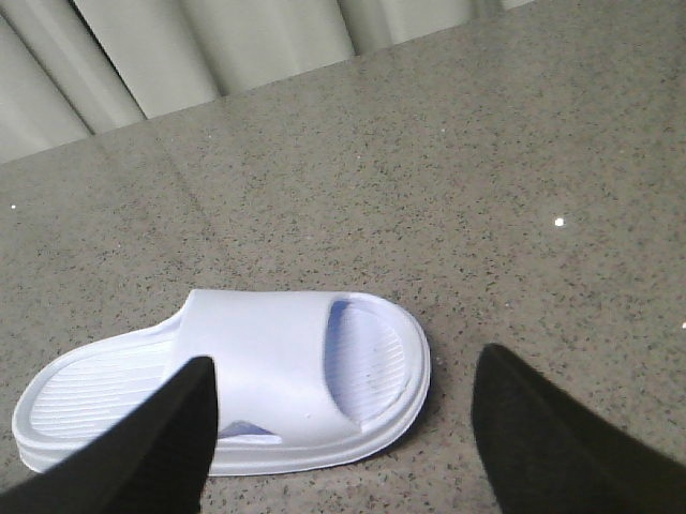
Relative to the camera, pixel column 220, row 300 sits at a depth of 287 millimeters.
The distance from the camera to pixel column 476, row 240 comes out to 336 millimeters.
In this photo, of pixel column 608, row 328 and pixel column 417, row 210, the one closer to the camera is pixel column 608, row 328.
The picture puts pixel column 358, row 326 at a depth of 291 millimeters.
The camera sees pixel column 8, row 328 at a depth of 415 millimeters.
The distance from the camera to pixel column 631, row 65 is 425 millimeters.
